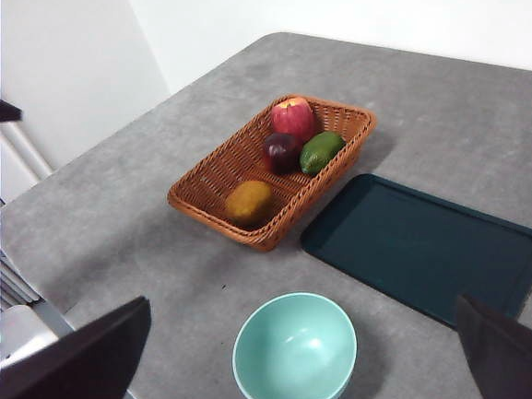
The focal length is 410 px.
Tell me if the red apple at (291, 115) is wider than 15 centimetres. Return a boolean.

false

Between the red apple at (291, 115) and the dark tray at (422, 249), which is at greater depth?

red apple

